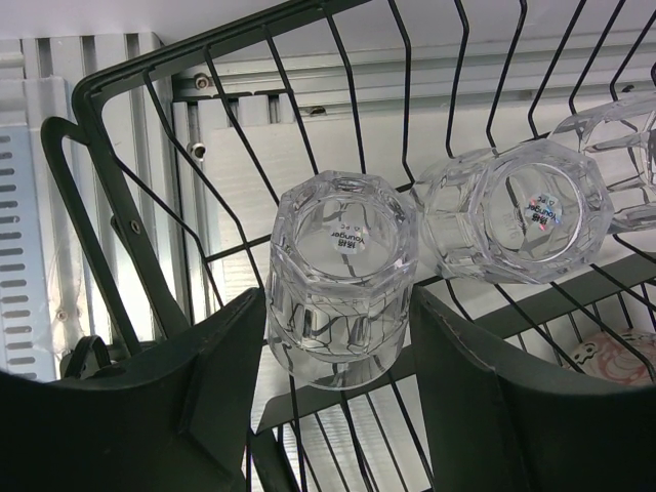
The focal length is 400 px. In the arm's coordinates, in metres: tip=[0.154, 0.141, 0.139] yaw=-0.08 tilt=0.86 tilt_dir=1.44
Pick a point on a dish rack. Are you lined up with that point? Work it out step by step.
Dish rack: at (315, 440)
Where the gripper would land, going straight down: (335, 298)
Offset right in the image ≈ -0.009 m
Offset up in the image ≈ -0.111 m
Image right, in the arm's axes = (cos(yaw), sin(yaw)) = (cos(-0.08), sin(-0.08)) = (0.997, -0.080)
Image up, in the arm's axes = (-sin(yaw), cos(yaw)) = (0.080, 0.997)
Move = offset right × image right + offset up × image up = -0.009 × (0.997, -0.080) + (-0.111) × (0.080, 0.997) = (-0.018, -0.110) m
Target = tip + move = (0.154, 0.141) + (-0.018, -0.110) = (0.136, 0.031) m
Length of the move = √((-0.018)² + (-0.110)²) = 0.111 m
Lined up (within 0.02 m)? 0.111 ≥ 0.02, so no
